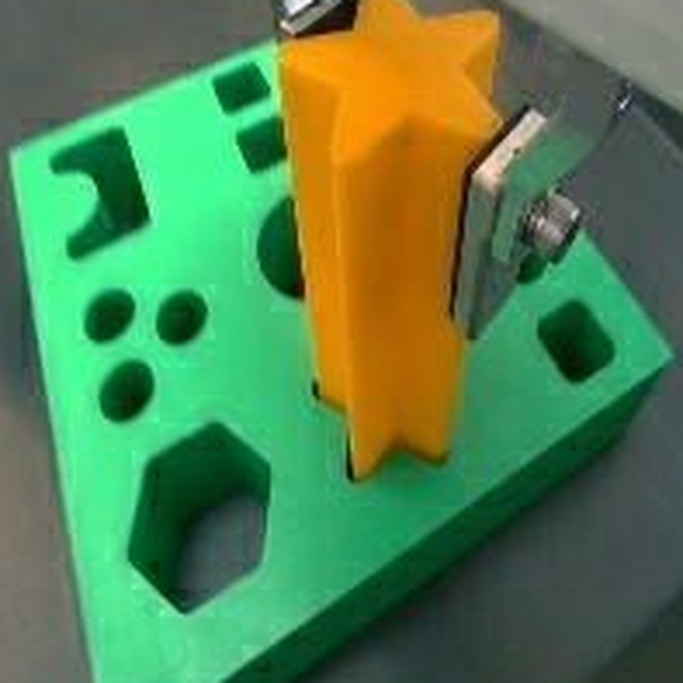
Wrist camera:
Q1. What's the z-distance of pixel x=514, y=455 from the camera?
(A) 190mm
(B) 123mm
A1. A

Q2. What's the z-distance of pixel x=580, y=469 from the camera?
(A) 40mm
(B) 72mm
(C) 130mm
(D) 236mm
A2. D

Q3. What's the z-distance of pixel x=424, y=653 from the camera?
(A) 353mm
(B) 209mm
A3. B

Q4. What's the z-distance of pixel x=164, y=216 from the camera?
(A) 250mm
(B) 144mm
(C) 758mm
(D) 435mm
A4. A

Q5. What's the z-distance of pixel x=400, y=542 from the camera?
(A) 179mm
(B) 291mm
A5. A

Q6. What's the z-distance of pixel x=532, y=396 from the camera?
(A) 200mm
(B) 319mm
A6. A

